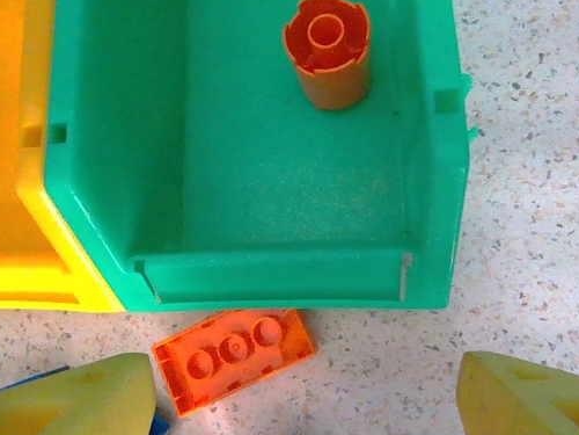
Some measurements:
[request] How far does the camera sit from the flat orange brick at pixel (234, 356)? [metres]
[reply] Somewhere near 0.192 meters.
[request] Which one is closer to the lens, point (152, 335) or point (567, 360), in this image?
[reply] Point (567, 360), it seems.
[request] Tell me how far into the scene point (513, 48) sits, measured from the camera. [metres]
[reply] It's about 0.188 meters away.
